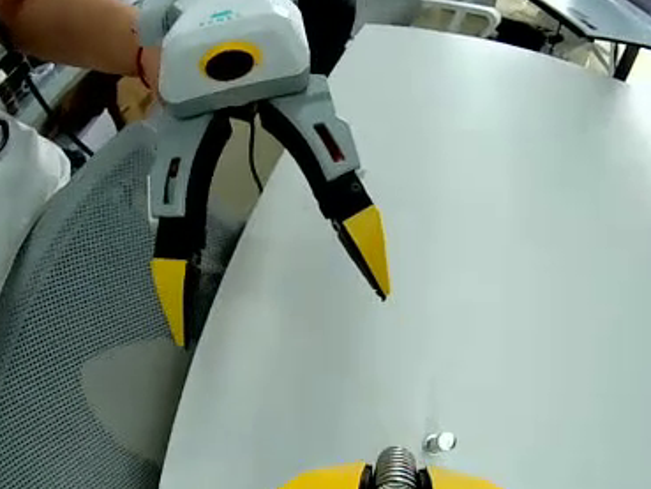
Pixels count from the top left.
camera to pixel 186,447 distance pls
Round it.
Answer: 26 cm.
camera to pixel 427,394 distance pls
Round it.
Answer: 26 cm.
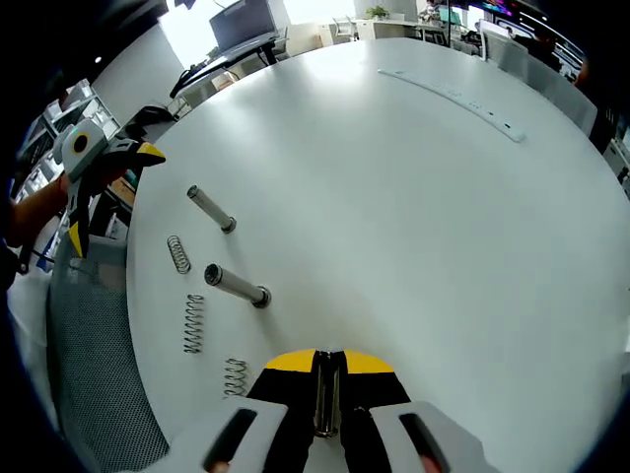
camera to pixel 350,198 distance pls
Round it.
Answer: 17 cm.
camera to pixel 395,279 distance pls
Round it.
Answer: 13 cm.
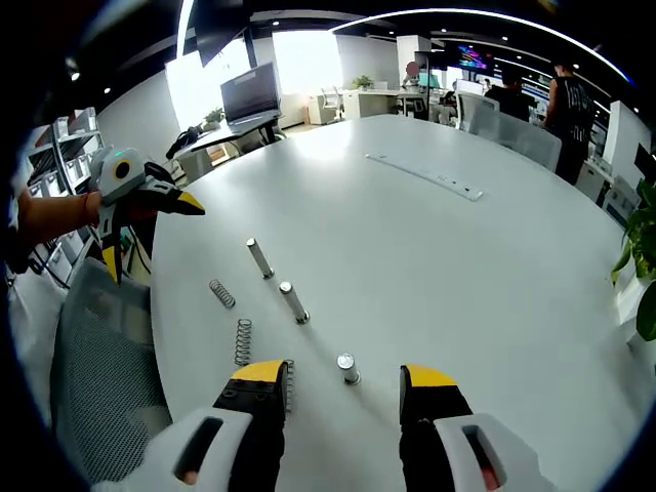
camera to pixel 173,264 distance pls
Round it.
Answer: 32 cm.
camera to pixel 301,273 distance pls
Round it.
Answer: 27 cm.
